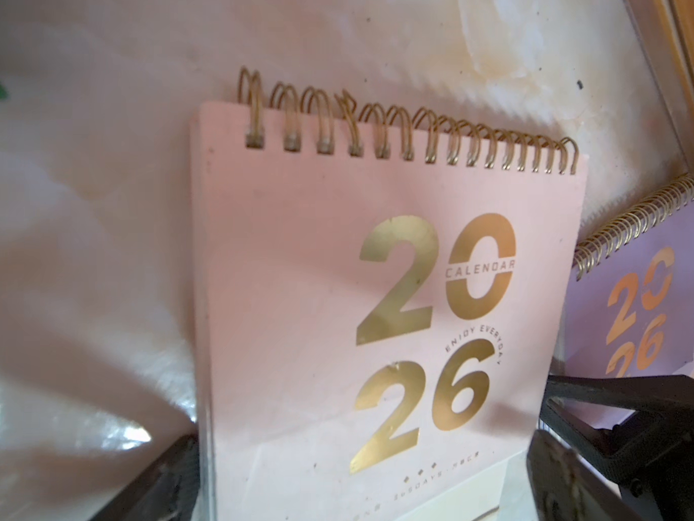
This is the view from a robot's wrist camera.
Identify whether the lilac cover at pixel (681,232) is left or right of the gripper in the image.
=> Right!
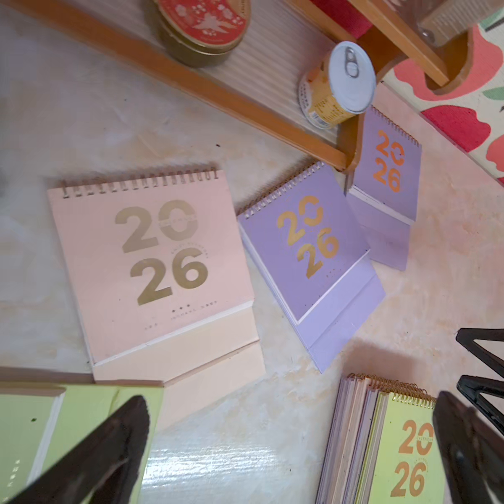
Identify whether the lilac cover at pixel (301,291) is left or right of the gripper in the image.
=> Right!
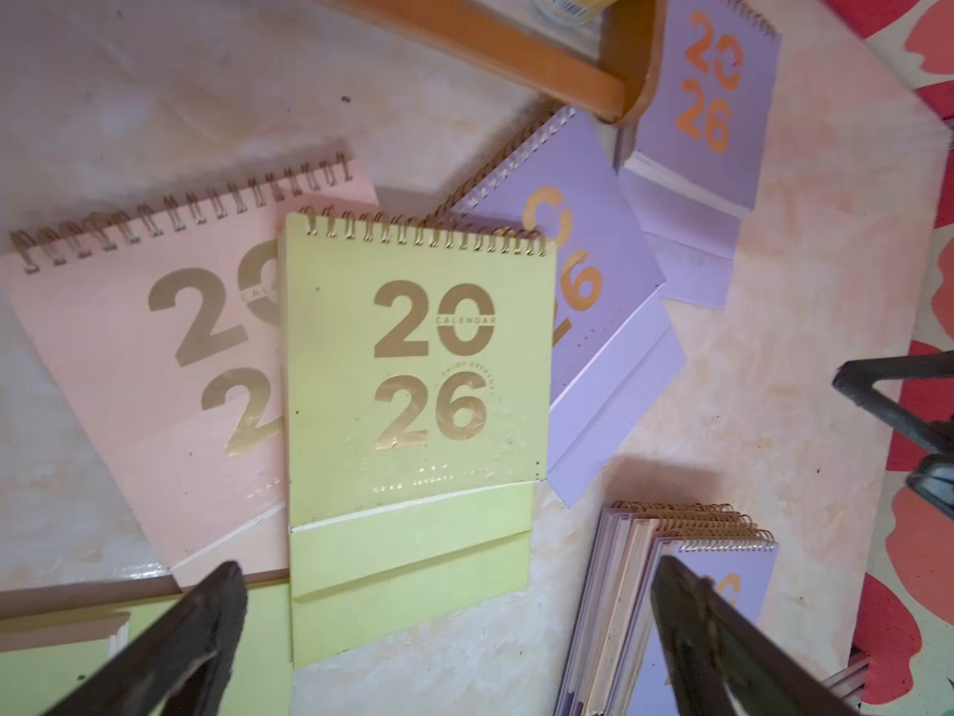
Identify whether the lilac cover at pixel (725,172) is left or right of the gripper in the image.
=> Right!
